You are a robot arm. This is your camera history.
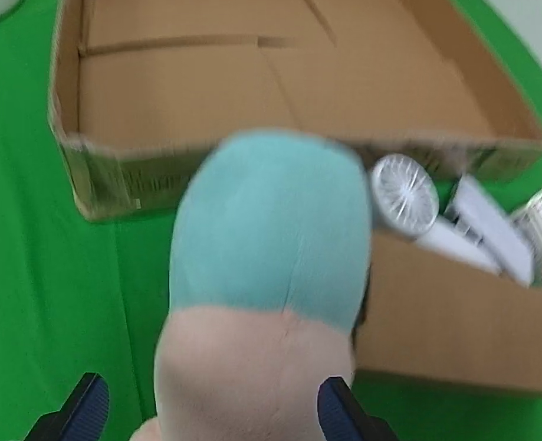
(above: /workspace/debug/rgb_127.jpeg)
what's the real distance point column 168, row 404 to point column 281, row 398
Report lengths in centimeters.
4.4
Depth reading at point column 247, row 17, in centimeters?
35.4
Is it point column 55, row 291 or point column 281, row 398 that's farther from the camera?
point column 55, row 291
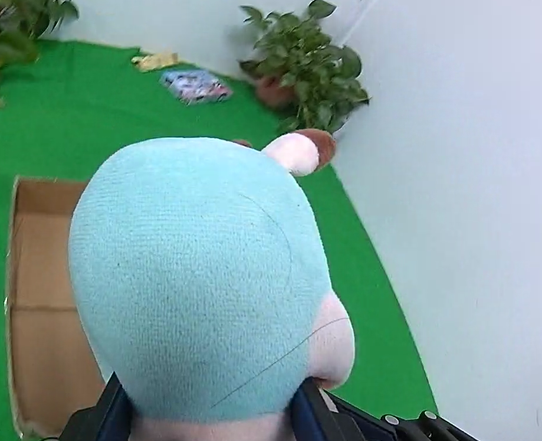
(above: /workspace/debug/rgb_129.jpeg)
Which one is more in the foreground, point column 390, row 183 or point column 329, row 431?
point column 329, row 431
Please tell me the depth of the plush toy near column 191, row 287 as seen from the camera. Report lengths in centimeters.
8.6
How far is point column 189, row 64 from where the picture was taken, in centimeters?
106.1
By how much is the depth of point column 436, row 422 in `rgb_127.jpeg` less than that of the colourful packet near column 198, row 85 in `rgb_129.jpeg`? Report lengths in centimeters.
72.5
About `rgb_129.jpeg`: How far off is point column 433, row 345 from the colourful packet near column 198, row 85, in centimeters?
90.5
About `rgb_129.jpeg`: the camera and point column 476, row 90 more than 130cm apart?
no
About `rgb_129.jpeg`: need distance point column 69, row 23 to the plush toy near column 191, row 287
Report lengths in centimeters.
106.3
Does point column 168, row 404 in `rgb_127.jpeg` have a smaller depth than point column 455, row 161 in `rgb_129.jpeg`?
yes
